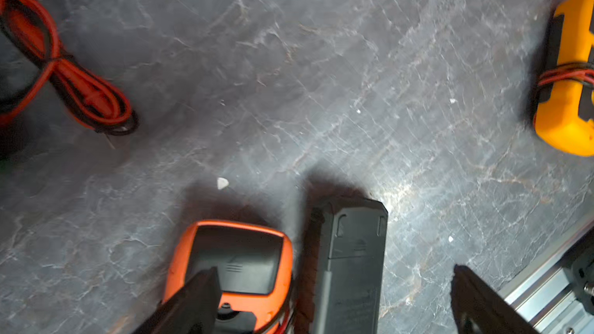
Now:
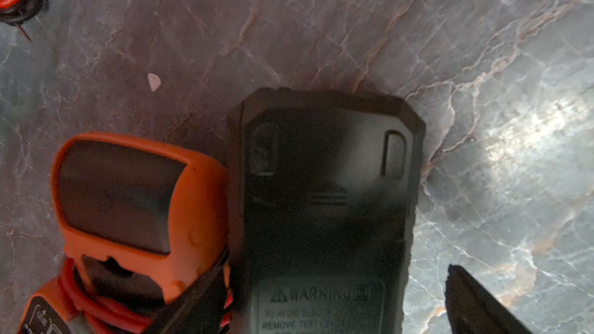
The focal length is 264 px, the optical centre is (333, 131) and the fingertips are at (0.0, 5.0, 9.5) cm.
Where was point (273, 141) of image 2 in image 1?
[345, 222]
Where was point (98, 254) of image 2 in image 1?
[219, 303]
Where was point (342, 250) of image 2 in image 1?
[364, 272]
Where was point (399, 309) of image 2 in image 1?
[379, 302]
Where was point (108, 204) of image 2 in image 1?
[233, 267]
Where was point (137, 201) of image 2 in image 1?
[254, 263]
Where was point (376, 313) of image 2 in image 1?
[372, 305]
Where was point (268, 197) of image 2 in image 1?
[340, 248]
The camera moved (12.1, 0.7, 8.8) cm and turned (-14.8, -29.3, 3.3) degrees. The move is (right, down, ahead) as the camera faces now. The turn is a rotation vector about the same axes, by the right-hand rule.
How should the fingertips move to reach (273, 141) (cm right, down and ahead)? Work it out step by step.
In image 1: (345, 222)
Lens distortion: small
Corrected for the turn = (345, 222) rotated by (14.8, 29.3, -3.3) degrees = (497, 153)
Disparity in x = 497 − 273 = 224 px
Pixels from centre = 497 − 333 = 164 px
Depth = (focal length × move right − pixels from centre × move ahead) ÷ disparity = (264 × 12.1 − 164 × 8.8) ÷ 224 = (3194.4 − 1443.2) ÷ 224 = 1751.2 ÷ 224 = 7.8 cm
Right of the camera = (x − centre x) × depth ÷ focal length = (273 − 333) × 7.8 ÷ 264 = -1.8 cm
Down from the camera = (y − centre y) × depth ÷ focal length = (141 − 131) × 7.8 ÷ 264 = 0.3 cm
Offset = (right, down, depth) − fingertips = (-1.8, 0.3, 7.8) − (0.0, 5.0, 9.5) = (-1.8, -4.7, -1.7) cm
Between the fingers? no
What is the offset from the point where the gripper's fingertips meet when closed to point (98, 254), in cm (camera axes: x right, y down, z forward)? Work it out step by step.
In image 1: (219, 303)
Lens distortion: small
Corrected for the turn = (219, 303) rotated by (14.8, 29.3, -3.3) degrees = (372, 211)
Disparity in x = 372 − 98 = 274 px
Pixels from centre = 372 − 333 = 39 px
Depth = (focal length × move right − pixels from centre × move ahead) ÷ disparity = (264 × 12.1 − 39 × 8.8) ÷ 274 = (3194.4 − 343.2) ÷ 274 = 2851.2 ÷ 274 = 10.4 cm
Right of the camera ≈ -9.3 cm
Down from the camera ≈ 4.6 cm
Offset = (right, down, depth) − fingertips = (-9.3, 4.6, 10.4) − (0.0, 5.0, 9.5) = (-9.3, -0.4, 0.9) cm
Between the fingers? no
